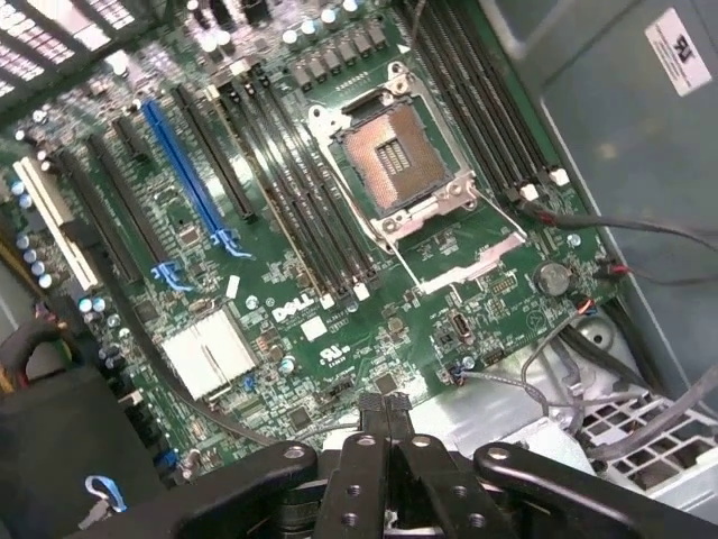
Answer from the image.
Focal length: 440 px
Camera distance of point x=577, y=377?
Approximately 11.6 inches
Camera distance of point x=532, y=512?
Approximately 3.7 inches
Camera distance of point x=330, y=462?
Approximately 4.1 inches
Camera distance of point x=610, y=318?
Approximately 11.7 inches
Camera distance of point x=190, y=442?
Approximately 11.1 inches
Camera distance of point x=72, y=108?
Approximately 10.7 inches
